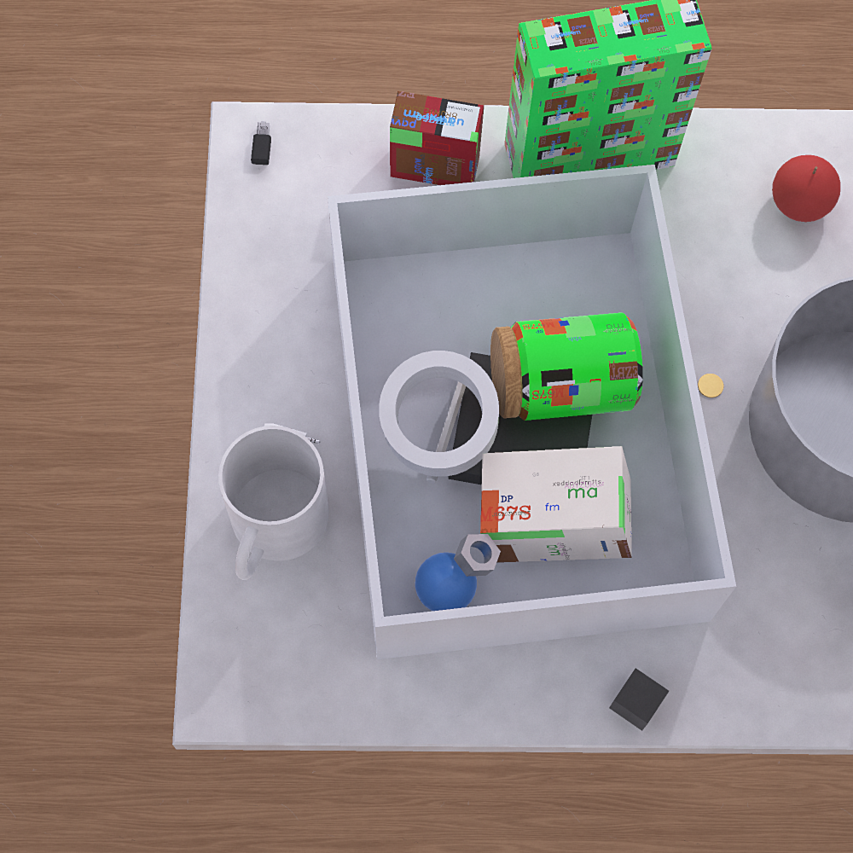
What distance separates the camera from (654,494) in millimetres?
1481

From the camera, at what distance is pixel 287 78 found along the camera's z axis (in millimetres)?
2660

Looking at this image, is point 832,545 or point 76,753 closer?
point 832,545

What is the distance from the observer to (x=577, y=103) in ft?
4.768

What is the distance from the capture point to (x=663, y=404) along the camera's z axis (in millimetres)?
1507

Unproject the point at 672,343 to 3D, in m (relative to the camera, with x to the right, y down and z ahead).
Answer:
(0.220, -0.074, 1.438)

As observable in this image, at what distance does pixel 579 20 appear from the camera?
142.1 cm

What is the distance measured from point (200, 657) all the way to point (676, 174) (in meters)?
0.665

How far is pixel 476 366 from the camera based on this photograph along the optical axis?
140.0 cm

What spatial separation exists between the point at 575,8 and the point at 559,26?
135.4cm

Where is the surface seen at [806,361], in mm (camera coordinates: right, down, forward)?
(361, -62, 1529)

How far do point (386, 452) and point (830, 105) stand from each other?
1.472m

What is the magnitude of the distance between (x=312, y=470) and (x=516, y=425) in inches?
7.54

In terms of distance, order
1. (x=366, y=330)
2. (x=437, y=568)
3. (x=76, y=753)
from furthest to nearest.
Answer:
(x=76, y=753) → (x=366, y=330) → (x=437, y=568)

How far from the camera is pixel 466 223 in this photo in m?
1.516

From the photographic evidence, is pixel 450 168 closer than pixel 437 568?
No

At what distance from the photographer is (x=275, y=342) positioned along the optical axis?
5.025 ft
